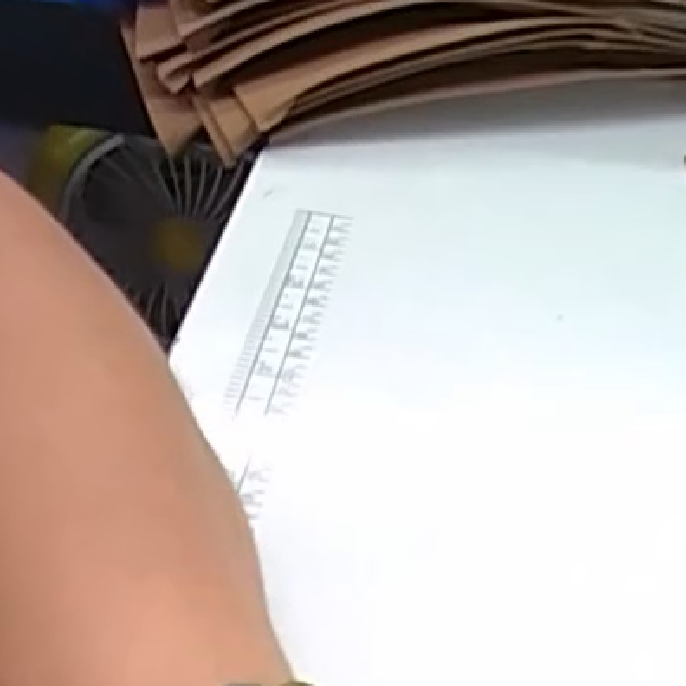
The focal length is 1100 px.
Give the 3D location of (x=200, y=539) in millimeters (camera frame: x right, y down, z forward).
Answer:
(-33, 46, 257)

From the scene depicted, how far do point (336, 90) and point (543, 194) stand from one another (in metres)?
0.099

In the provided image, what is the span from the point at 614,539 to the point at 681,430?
7.1 cm

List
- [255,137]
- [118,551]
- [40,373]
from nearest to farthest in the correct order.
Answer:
[118,551] → [40,373] → [255,137]

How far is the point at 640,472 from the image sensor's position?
20.54 inches

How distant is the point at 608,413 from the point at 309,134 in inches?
7.46

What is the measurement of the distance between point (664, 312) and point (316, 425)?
0.182m

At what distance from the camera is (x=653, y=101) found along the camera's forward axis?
1.714 feet

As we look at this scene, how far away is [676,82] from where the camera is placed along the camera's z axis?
522 millimetres

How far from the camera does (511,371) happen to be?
0.523 meters

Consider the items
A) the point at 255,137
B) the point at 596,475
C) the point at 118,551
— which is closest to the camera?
the point at 118,551

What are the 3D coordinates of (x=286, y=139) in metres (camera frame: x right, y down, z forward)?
(-0.023, -0.086, 0.485)

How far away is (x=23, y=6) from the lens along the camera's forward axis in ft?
1.988

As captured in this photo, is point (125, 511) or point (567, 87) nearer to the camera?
point (125, 511)

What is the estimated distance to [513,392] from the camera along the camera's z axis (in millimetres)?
529

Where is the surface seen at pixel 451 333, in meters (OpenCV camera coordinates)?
(0.051, -0.004, 0.519)

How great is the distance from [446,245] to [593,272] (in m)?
0.067

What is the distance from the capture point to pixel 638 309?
0.490 m

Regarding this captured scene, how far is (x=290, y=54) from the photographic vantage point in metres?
0.495

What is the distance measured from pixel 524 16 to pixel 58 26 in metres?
0.253

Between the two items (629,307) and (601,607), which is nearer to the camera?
(629,307)

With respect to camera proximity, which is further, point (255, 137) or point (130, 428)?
point (255, 137)

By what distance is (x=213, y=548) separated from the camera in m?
0.259
